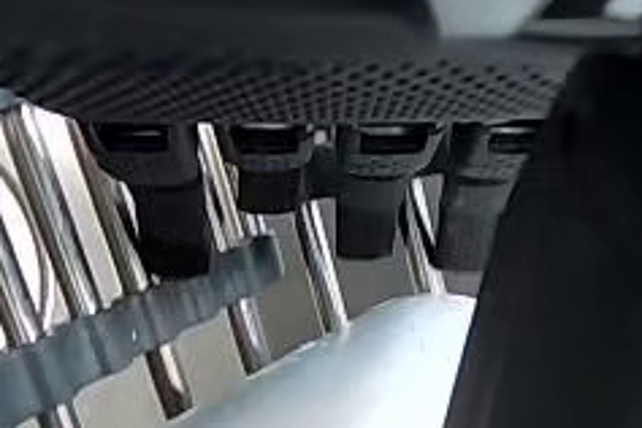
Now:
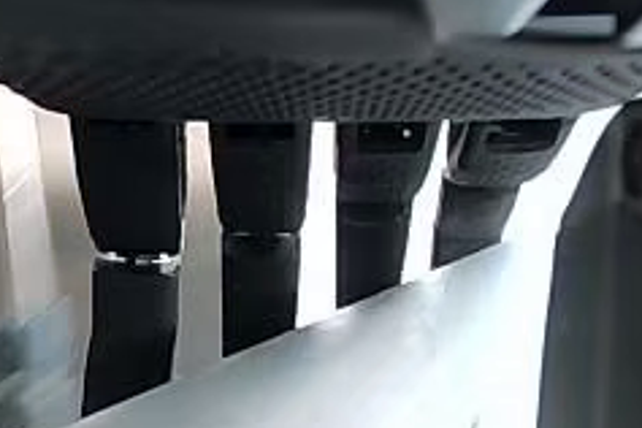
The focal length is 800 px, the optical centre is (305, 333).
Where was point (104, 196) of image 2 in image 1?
moved
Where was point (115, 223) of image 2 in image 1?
moved
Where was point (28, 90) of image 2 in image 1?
on the gripper
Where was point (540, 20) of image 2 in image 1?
on the gripper
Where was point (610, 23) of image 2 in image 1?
on the gripper
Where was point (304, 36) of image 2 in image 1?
on the gripper
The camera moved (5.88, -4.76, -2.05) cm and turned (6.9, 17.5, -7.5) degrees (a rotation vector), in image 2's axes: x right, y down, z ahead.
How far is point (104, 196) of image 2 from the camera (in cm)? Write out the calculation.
Same point in image 1: it moved, so can't triangulate
Depth by eye ≈ 12.6 cm
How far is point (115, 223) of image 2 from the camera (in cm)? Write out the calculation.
Same point in image 1: it moved, so can't triangulate
Depth by eye ≈ 13.1 cm
